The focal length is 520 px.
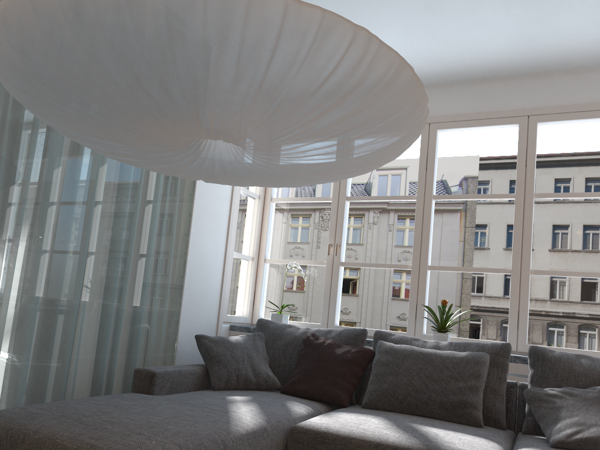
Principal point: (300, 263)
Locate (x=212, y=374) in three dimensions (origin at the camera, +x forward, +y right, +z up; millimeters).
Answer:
(3117, -523, -663)

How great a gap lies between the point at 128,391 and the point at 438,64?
302 centimetres

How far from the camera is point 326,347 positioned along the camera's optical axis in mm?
3247

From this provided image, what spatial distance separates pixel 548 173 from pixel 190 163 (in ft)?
194

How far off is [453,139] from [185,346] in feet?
89.9

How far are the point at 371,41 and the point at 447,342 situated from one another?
7.34 feet

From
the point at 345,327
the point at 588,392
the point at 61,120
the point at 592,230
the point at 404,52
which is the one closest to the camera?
the point at 61,120

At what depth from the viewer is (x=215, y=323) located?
3902mm

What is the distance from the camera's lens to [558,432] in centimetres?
240

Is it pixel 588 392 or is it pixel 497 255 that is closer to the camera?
pixel 588 392

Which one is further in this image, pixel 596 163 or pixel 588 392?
pixel 596 163

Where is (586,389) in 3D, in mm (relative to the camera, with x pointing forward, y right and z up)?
(2619, 1447, -634)

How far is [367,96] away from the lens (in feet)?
4.69

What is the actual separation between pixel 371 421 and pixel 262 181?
130cm

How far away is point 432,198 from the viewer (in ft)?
12.6

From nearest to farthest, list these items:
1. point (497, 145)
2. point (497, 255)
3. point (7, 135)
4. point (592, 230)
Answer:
point (7, 135) → point (497, 145) → point (592, 230) → point (497, 255)

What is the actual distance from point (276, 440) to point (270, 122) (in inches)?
59.5

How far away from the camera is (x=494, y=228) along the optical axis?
56.8m

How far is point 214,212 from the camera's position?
3840mm

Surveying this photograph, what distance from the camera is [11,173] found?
7.84 feet

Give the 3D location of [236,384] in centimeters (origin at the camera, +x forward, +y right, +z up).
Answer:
(314, -38, -73)

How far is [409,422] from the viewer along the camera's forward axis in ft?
8.53

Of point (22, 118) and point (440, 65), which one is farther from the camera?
point (440, 65)
